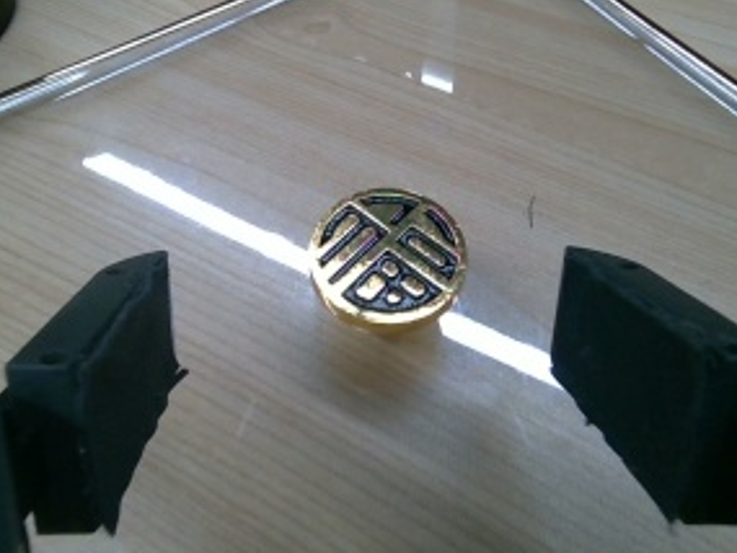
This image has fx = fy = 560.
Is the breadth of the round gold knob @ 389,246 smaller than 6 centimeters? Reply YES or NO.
YES.

